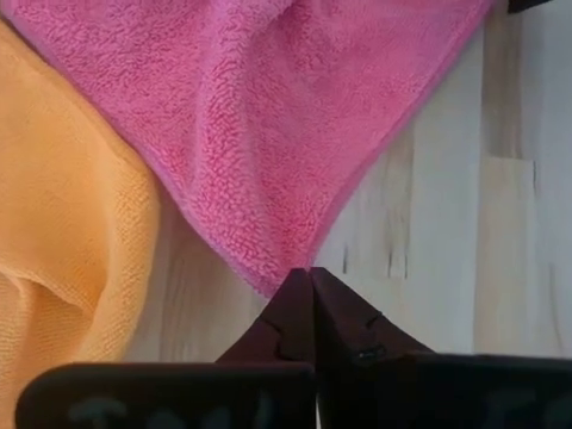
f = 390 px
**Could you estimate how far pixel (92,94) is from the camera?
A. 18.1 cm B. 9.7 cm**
A

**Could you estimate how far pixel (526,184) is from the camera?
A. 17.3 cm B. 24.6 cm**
B

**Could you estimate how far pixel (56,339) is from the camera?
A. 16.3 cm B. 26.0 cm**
A

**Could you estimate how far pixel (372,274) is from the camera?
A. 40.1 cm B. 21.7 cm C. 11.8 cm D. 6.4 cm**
B

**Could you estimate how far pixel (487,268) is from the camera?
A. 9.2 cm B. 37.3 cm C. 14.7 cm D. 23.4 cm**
D

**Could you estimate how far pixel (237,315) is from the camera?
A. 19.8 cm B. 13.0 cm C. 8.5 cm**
A

